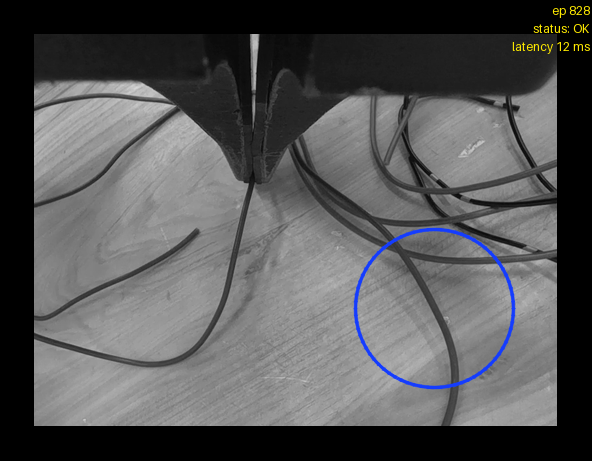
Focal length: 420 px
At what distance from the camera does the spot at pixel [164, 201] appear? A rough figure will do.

Roughly 16 cm

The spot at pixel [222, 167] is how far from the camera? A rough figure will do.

Roughly 16 cm

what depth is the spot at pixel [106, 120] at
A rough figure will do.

Roughly 19 cm

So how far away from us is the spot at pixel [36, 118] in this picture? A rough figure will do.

Roughly 20 cm

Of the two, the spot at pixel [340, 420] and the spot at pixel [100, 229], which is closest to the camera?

The spot at pixel [340, 420]

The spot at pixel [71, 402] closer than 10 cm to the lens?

Nope

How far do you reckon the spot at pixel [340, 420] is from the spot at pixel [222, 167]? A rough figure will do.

Roughly 10 cm

